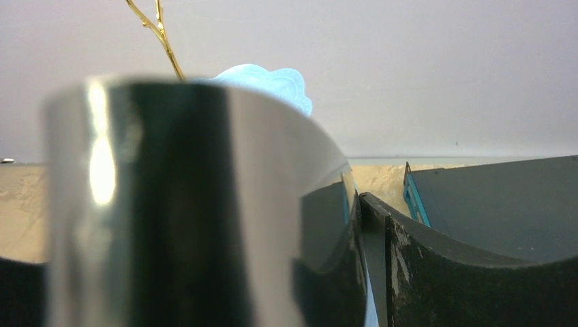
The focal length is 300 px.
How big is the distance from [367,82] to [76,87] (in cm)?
45.0

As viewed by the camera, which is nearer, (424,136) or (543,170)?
(543,170)

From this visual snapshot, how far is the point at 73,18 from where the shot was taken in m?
0.385

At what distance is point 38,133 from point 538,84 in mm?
813

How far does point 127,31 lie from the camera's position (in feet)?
1.274

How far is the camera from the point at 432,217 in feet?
1.032

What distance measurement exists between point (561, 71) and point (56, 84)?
2.319ft

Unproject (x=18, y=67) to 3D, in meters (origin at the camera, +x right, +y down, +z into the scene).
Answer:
(-0.428, -0.158, 0.454)

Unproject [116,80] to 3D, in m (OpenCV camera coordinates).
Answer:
(-0.270, -0.135, 0.445)

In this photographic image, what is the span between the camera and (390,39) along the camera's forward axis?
349 millimetres

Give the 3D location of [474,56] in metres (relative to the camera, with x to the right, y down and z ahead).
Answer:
(0.213, -0.134, 0.348)

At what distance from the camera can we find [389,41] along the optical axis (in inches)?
13.80

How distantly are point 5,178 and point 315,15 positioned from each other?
2.109 ft

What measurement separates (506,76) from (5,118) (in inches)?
32.09

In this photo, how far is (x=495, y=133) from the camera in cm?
41.6

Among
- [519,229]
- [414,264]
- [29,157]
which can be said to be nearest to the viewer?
[414,264]

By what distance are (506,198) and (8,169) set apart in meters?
0.834

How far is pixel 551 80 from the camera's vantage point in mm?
354

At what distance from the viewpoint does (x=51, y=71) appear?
0.451 m

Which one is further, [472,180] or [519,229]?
[472,180]

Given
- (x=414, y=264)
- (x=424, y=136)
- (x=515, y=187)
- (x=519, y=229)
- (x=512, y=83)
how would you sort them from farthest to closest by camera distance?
(x=424, y=136), (x=512, y=83), (x=515, y=187), (x=519, y=229), (x=414, y=264)

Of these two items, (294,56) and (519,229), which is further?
(294,56)

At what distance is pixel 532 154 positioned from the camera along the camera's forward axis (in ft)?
1.402
